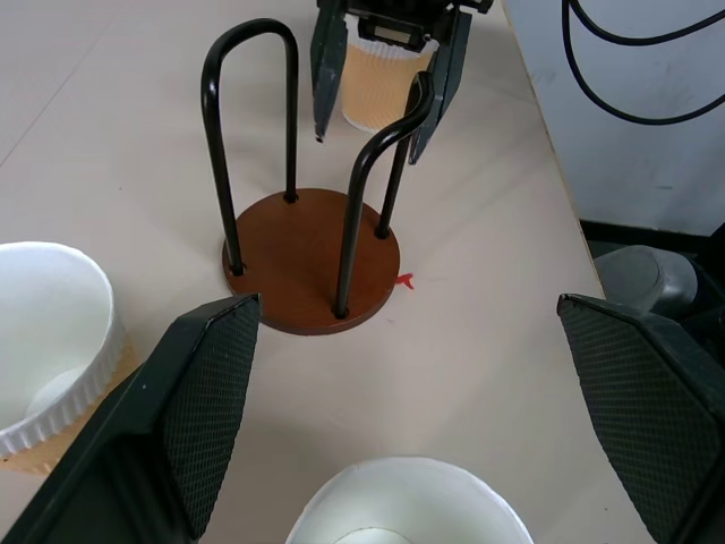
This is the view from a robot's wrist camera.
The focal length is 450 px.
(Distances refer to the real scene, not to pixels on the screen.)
Can you measure the spot at pixel (521, 195) to the spot at pixel (676, 306)?
229 mm
How much distance separates the camera from the spot at pixel (399, 252)?
280 mm
Kindly provide the distance between the spot at pixel (399, 252) and the spot at pixel (654, 456).
215 mm
Is the spot at pixel (20, 214) or is the spot at pixel (676, 306) the farther one from the camera?
the spot at pixel (676, 306)
What's the camera's distance to the spot at pixel (654, 456)?
71 mm
